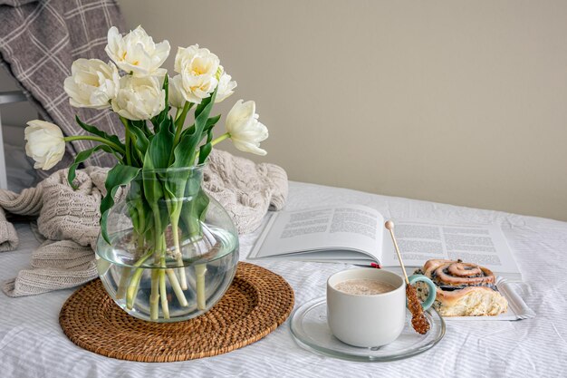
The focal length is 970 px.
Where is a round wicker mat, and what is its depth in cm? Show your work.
Position in the image: (180, 338)
Opposite edges: (66, 334), (293, 307)
Size in pixels = √((293 − 66)² + (334 − 307)²) = 229 px
Actual size ≈ 26.7 cm
Depth = focal length × actual size ÷ size in pixels = 970 × 26.7 ÷ 229 = 113.1 cm
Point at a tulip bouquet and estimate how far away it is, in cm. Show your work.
Position in the image: (153, 146)
Opposite edges: (139, 26), (164, 317)
Size in pixels = √((164 − 139)² + (317 − 26)²) = 292 px
Actual size ≈ 31.9 cm
Depth = focal length × actual size ÷ size in pixels = 970 × 31.9 ÷ 292 = 106.0 cm
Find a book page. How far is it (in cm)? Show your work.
Position in the image: (450, 246)
Opposite edges: (385, 244), (510, 251)
Size in pixels = √((510 − 385)² + (251 − 244)²) = 125 px
Actual size ≈ 18.0 cm
Depth = focal length × actual size ÷ size in pixels = 970 × 18.0 ÷ 125 = 139.7 cm
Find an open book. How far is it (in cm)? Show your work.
Position in the image: (376, 240)
Opposite edges: (262, 232), (509, 248)
Size in pixels = √((509 − 262)² + (248 − 232)²) = 248 px
Actual size ≈ 35.7 cm
Depth = focal length × actual size ÷ size in pixels = 970 × 35.7 ÷ 248 = 139.6 cm
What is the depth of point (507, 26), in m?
1.875
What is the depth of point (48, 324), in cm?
114.2
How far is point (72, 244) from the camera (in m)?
1.320
